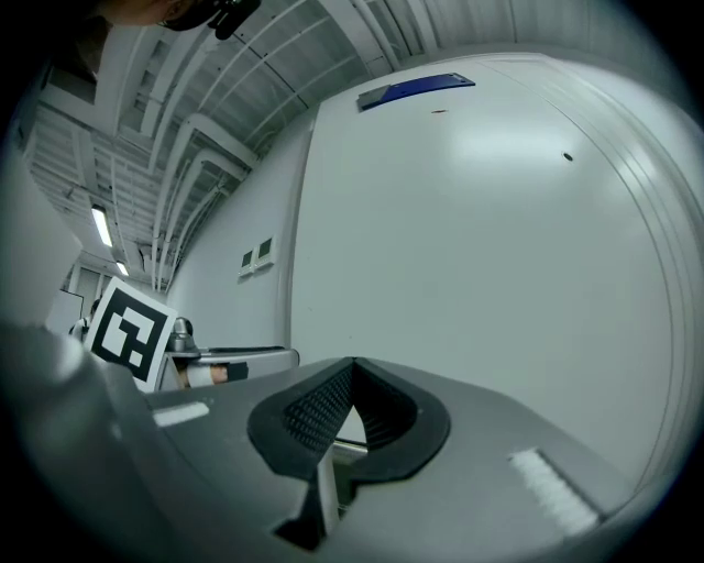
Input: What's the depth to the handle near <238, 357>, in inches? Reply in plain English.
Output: The camera is separated from the handle near <238, 357> by 4.3in.
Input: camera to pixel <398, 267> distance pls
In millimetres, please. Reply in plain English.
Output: The camera is separated from pixel <398, 267> by 168mm.
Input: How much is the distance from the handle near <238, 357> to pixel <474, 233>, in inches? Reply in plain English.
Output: The Euclidean distance from the handle near <238, 357> to pixel <474, 233> measures 9.4in.
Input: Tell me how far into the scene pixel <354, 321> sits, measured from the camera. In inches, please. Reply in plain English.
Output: The range from the camera to pixel <354, 321> is 6.8in.
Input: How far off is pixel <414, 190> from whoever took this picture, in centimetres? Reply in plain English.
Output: Pixel <414, 190> has a depth from the camera of 18.1cm.
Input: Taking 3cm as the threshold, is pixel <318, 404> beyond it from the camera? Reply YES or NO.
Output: YES
